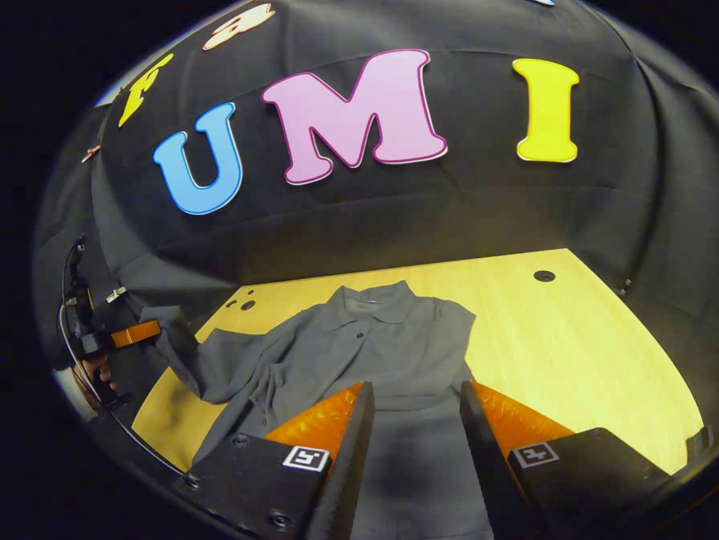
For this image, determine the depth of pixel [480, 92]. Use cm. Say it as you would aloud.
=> thirty-five centimetres
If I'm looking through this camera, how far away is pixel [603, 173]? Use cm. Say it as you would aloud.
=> thirty-eight centimetres
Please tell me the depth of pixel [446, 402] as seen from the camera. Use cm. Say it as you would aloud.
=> twenty-nine centimetres
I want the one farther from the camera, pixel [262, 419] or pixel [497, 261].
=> pixel [497, 261]
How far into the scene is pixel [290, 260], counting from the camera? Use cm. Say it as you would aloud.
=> seventy-three centimetres
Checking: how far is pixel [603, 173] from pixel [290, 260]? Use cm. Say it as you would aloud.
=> ninety centimetres
